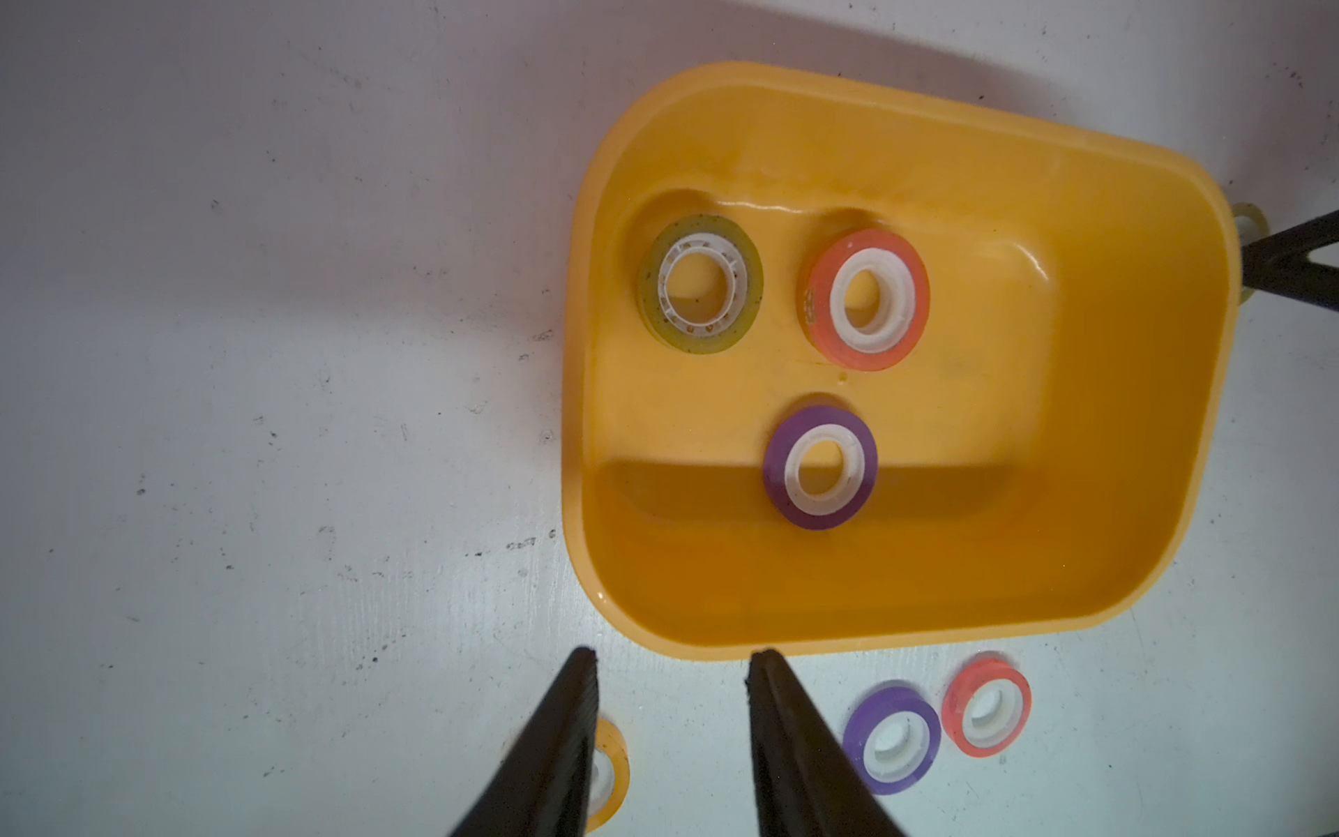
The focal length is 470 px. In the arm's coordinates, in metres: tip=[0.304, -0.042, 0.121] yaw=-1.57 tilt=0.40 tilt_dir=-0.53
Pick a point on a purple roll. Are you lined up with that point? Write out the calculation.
Purple roll: at (820, 468)
Spot straight below the gripper: (615, 508)
Error right in the picture: about 0.095 m
Error up in the picture: about 0.011 m
Picture right, in the arm's axes = (cos(yaw), sin(yaw)) = (cos(-1.57), sin(-1.57)) = (0.001, -1.000)
Picture up, in the arm's axes = (-sin(yaw), cos(yaw)) = (1.000, 0.001)
Move = error right * picture right + error up * picture up = 0.095 * (0.001, -1.000) + 0.011 * (1.000, 0.001) = (0.011, -0.095) m
Goal = tip + move = (0.304, -0.042) + (0.011, -0.095) = (0.315, -0.137) m
Distance to move = sqrt(0.011^2 + (-0.095)^2) = 0.096 m
Lined up (within 0.02 m)? 0.096 >= 0.02, so no
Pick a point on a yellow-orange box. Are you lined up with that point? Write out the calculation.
Yellow-orange box: at (1015, 434)
Spot straight below the gripper: (615, 508)
Error right in the picture: about 0.205 m
Error up in the picture: about 0.022 m
Picture right, in the arm's axes = (cos(yaw), sin(yaw)) = (cos(-1.57), sin(-1.57)) = (0.001, -1.000)
Picture up, in the arm's axes = (-sin(yaw), cos(yaw)) = (1.000, 0.001)
Move = error right * picture right + error up * picture up = 0.205 * (0.001, -1.000) + 0.022 * (1.000, 0.001) = (0.022, -0.205) m
Goal = tip + move = (0.304, -0.042) + (0.022, -0.205) = (0.326, -0.247) m
Distance to move = sqrt(0.022^2 + (-0.205)^2) = 0.206 m
Lined up (within 0.02 m)? 0.206 >= 0.02, so no
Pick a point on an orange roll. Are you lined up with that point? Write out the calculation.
Orange roll: at (867, 298)
Spot straight below the gripper: (615, 508)
Error right in the picture: about 0.112 m
Error up in the picture: about 0.083 m
Picture right, in the arm's axes = (cos(yaw), sin(yaw)) = (cos(-1.57), sin(-1.57)) = (0.001, -1.000)
Picture up, in the arm's axes = (-sin(yaw), cos(yaw)) = (1.000, 0.001)
Move = error right * picture right + error up * picture up = 0.112 * (0.001, -1.000) + 0.083 * (1.000, 0.001) = (0.083, -0.112) m
Goal = tip + move = (0.304, -0.042) + (0.083, -0.112) = (0.387, -0.154) m
Distance to move = sqrt(0.083^2 + (-0.112)^2) = 0.139 m
Lined up (within 0.02 m)? 0.139 >= 0.02, so no
